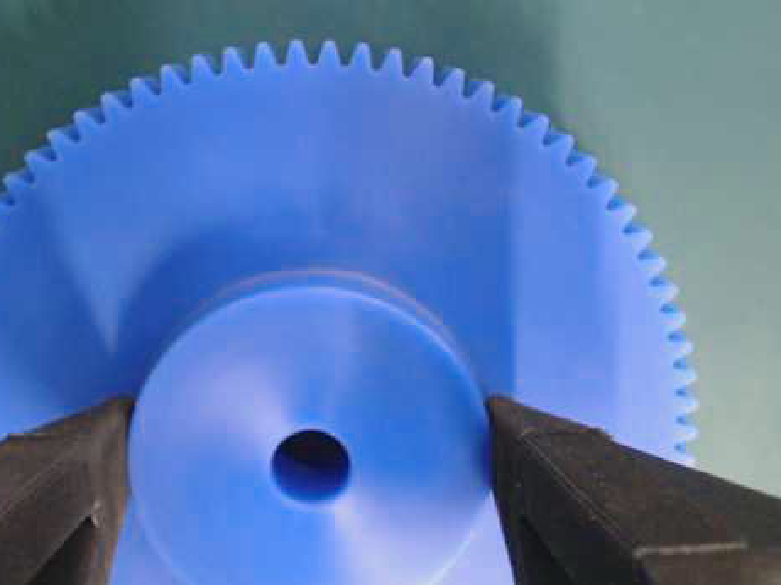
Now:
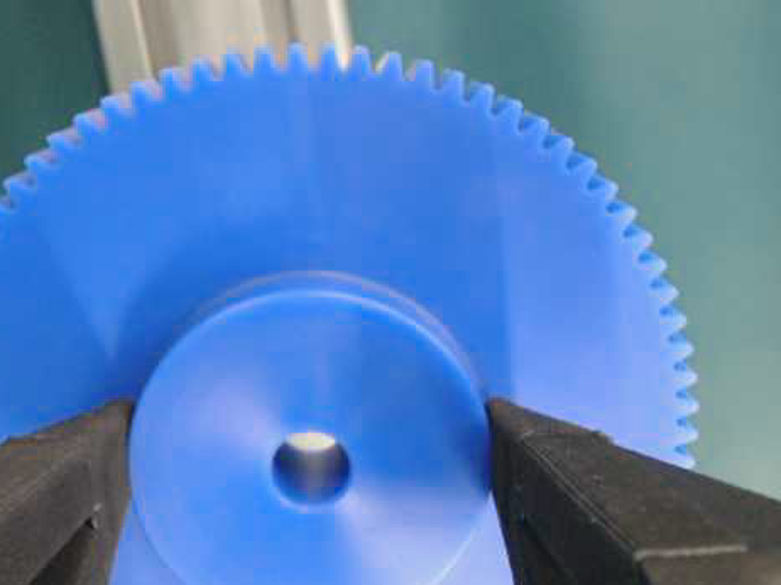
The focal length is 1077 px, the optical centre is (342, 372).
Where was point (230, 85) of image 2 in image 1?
moved
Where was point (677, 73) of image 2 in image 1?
out of view
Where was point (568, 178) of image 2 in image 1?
moved
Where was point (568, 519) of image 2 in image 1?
on the gripper
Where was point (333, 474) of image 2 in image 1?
moved
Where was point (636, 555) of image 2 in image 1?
on the gripper
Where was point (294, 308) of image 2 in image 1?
moved
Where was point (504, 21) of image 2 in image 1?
out of view
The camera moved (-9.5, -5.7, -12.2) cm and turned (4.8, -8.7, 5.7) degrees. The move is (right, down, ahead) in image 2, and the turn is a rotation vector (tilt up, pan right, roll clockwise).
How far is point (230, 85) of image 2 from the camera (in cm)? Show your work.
In image 1: it moved, so can't triangulate
Depth by eye ≈ 15.7 cm
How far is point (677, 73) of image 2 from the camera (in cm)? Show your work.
In image 1: out of view, so can't triangulate
Depth by eye ≈ 28.1 cm
